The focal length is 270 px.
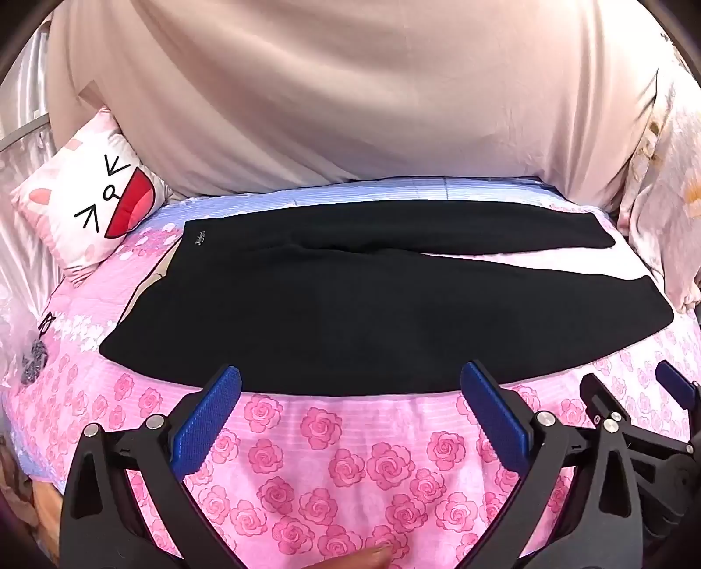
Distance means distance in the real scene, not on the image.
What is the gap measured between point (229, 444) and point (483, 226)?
16.26 inches

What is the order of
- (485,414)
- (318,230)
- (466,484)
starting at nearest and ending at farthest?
(485,414), (466,484), (318,230)

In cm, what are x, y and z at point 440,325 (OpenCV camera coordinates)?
(9.5, 4.3, 26.7)

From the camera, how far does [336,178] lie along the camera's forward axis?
0.553 metres

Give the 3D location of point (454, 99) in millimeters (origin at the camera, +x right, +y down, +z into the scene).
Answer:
(180, -318, 356)

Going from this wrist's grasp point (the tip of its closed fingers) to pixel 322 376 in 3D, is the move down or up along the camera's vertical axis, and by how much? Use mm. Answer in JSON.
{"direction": "down", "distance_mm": 50}

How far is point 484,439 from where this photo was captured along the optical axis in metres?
0.181

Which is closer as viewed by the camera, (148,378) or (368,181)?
(148,378)

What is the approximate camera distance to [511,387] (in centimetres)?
21.9

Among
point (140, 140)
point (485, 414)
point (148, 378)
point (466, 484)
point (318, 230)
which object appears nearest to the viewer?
point (485, 414)

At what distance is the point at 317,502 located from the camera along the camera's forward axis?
15.7cm

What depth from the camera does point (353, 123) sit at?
408mm

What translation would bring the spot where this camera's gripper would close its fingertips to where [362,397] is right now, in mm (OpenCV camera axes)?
(12, 68, 99)

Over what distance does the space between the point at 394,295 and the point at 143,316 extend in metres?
0.339

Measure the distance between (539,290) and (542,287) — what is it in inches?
0.41

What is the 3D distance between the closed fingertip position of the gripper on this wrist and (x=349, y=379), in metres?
0.116

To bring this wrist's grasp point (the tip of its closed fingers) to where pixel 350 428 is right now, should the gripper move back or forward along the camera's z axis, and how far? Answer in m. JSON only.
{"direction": "forward", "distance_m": 0.077}

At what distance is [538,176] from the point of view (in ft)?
1.671

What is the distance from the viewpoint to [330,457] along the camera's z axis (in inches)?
7.37

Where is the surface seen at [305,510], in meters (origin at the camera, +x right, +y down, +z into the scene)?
(-0.034, 0.175, 0.152)

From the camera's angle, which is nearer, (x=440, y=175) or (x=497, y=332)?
(x=497, y=332)

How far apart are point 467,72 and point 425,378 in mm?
467

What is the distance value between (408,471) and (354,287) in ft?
0.673

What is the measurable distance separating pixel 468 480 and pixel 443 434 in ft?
0.161

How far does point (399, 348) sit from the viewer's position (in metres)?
0.252

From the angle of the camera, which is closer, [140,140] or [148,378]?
[148,378]

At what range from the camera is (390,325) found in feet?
0.890
